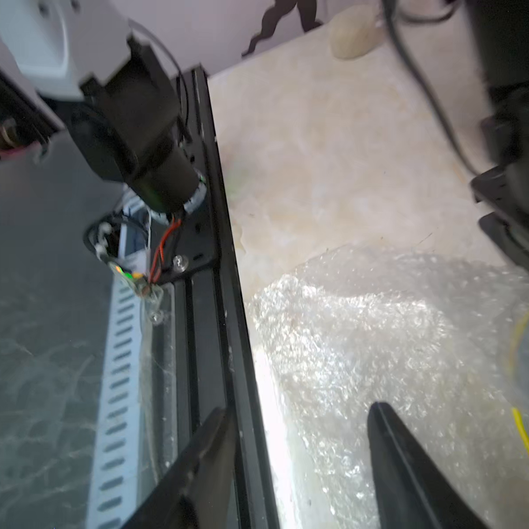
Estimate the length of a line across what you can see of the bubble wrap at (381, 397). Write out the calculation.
Actual size ≈ 16.2 cm
Edge pixels: (264, 413), (502, 381)
Size in the image = √((502 − 264)² + (413 − 381)²) = 240 px
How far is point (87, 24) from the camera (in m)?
0.193
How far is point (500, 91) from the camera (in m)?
0.107
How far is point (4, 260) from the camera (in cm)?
40.6
